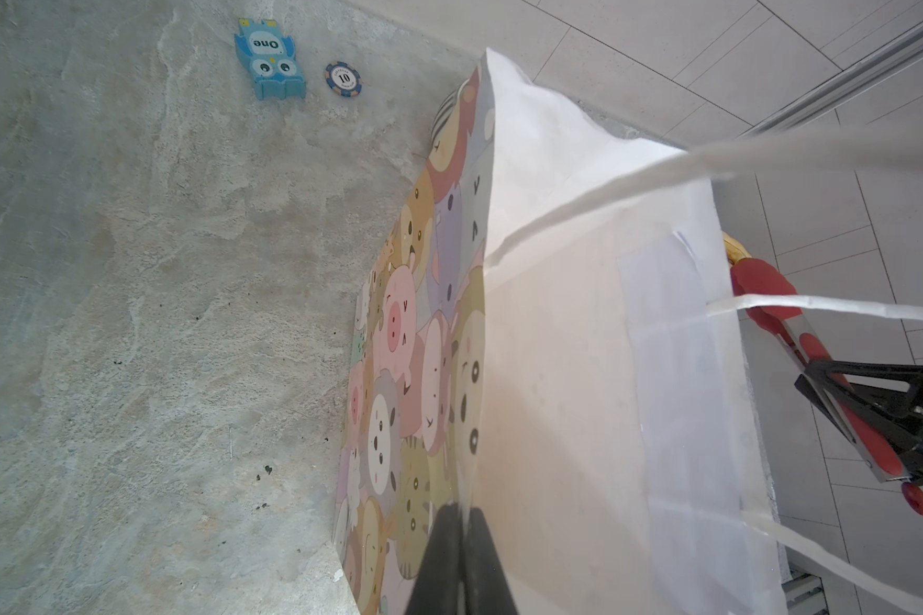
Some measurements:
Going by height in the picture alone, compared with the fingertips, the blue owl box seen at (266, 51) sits higher.
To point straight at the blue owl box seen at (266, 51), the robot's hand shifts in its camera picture up.
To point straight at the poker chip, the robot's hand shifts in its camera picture up.
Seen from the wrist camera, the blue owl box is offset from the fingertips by 0.181m left.
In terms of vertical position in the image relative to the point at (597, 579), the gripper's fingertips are further up.
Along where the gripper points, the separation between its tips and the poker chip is 0.402m.
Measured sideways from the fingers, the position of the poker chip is 0.125m left.
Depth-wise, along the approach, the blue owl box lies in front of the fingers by 0.357m.
